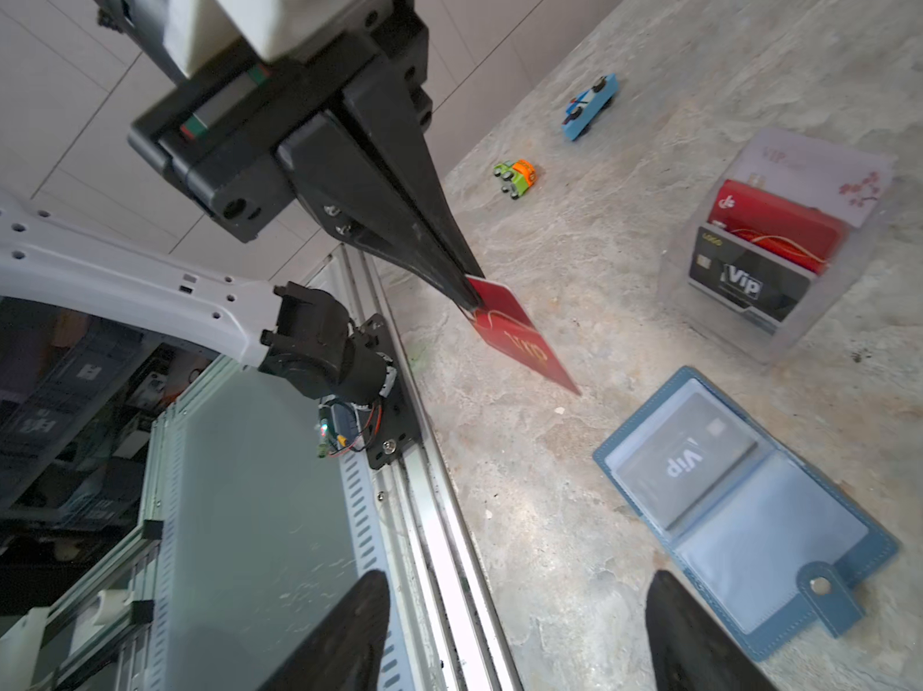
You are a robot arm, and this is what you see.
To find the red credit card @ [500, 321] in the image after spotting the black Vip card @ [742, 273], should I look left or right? left
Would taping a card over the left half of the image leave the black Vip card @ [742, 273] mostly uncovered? yes
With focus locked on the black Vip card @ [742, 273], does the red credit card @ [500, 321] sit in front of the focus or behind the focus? in front of the focus
